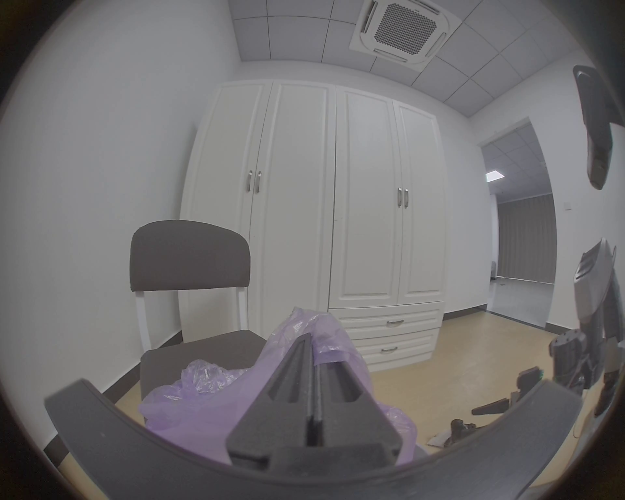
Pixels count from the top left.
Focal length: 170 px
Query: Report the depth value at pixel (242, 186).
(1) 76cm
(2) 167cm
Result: (1) 76cm
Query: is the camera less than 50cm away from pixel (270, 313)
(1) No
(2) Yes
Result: (1) No
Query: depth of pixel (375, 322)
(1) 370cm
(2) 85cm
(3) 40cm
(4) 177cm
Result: (2) 85cm
